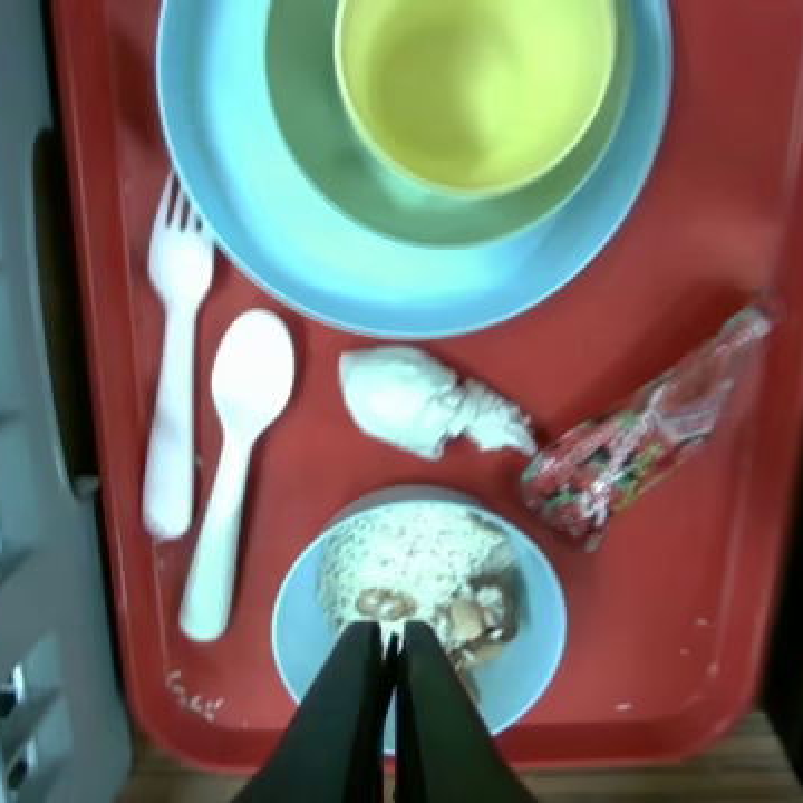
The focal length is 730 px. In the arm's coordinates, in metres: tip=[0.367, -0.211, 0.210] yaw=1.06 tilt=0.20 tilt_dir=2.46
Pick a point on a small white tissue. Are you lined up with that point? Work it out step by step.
Small white tissue: pixel (411, 404)
Going straight down, the gripper lands at: (375, 363)
Offset right in the picture ~ 0.015 m
Offset up in the picture ~ -0.017 m
Picture right, in the arm's axes = (cos(yaw), sin(yaw)) = (cos(1.06), sin(1.06)) = (0.489, 0.872)
Picture up, in the arm's axes = (-sin(yaw), cos(yaw)) = (-0.872, 0.489)
Move = offset right * picture right + offset up * picture up = 0.015 * (0.489, 0.872) + (-0.017) * (-0.872, 0.489) = (0.022, 0.005) m
New position = tip + move = (0.367, -0.211) + (0.022, 0.005) = (0.389, -0.206) m
Distance to move = sqrt(0.022**2 + 0.005**2) = 0.023 m
Lined up (within 0.02 m)? 0.023 >= 0.02, so no
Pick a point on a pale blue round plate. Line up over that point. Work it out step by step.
Pale blue round plate: pixel (387, 288)
Going straight down, the gripper lands at: (375, 363)
Offset right in the picture ~ 0.005 m
Offset up in the picture ~ 0.027 m
Picture right, in the arm's axes = (cos(yaw), sin(yaw)) = (cos(1.06), sin(1.06)) = (0.489, 0.872)
Picture up, in the arm's axes = (-sin(yaw), cos(yaw)) = (-0.872, 0.489)
Move = offset right * picture right + offset up * picture up = 0.005 * (0.489, 0.872) + 0.027 * (-0.872, 0.489) = (-0.021, 0.018) m
New position = tip + move = (0.367, -0.211) + (-0.021, 0.018) = (0.346, -0.193) m
Distance to move = sqrt((-0.021)**2 + 0.018**2) = 0.028 m
Lined up before moving (within 0.02 m)? 0.028 >= 0.02, so no
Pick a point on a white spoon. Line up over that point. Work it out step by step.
White spoon: pixel (253, 371)
Going straight down, the gripper lands at: (375, 363)
Offset right in the picture ~ -0.051 m
Offset up in the picture ~ -0.008 m
Picture right, in the arm's axes = (cos(yaw), sin(yaw)) = (cos(1.06), sin(1.06)) = (0.489, 0.872)
Picture up, in the arm's axes = (-sin(yaw), cos(yaw)) = (-0.872, 0.489)
Move = offset right * picture right + offset up * picture up = -0.051 * (0.489, 0.872) + (-0.008) * (-0.872, 0.489) = (-0.018, -0.048) m
New position = tip + move = (0.367, -0.211) + (-0.018, -0.048) = (0.349, -0.259) m
Distance to move = sqrt((-0.018)**2 + (-0.048)**2) = 0.051 m
Lined up before moving (within 0.02 m)? 0.051 >= 0.02, so no
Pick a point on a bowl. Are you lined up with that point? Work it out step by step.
Bowl: pixel (516, 676)
Going straight down, the gripper lands at: (375, 363)
Offset right in the picture ~ 0.062 m
Offset up in the picture ~ -0.139 m
Picture right, in the arm's axes = (cos(yaw), sin(yaw)) = (cos(1.06), sin(1.06)) = (0.489, 0.872)
Picture up, in the arm's axes = (-sin(yaw), cos(yaw)) = (-0.872, 0.489)
Move = offset right * picture right + offset up * picture up = 0.062 * (0.489, 0.872) + (-0.139) * (-0.872, 0.489) = (0.152, -0.014) m
New position = tip + move = (0.367, -0.211) + (0.152, -0.014) = (0.519, -0.225) m
Distance to move = sqrt(0.152**2 + (-0.014)**2) = 0.153 m
Lined up (within 0.02 m)? 0.153 >= 0.02, so no
